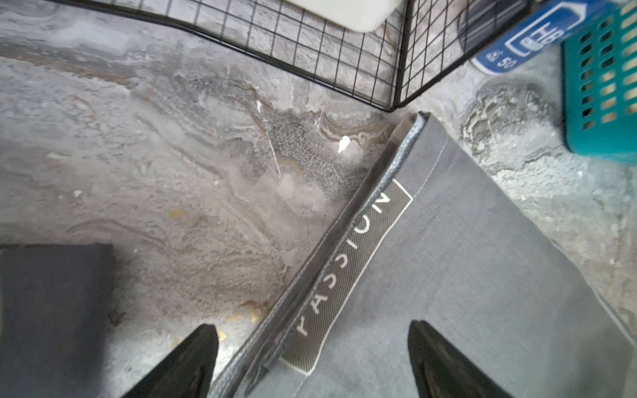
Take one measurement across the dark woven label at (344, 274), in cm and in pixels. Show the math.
Actual size ≈ 2.0 cm
Edge pixels: (329, 265), (357, 281)
Size in the image = √((357 − 329)² + (281 − 265)²) = 32 px
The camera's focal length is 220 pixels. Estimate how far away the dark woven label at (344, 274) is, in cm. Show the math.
Depth = focal length × actual size ÷ size in the image = 220 × 2.0 ÷ 32 = 13.8 cm
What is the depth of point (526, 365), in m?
0.18
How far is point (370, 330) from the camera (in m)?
0.15
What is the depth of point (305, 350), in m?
0.13
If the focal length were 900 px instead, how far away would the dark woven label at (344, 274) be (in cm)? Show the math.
Depth = focal length × actual size ÷ size in the image = 900 × 2.0 ÷ 32 = 56.2 cm
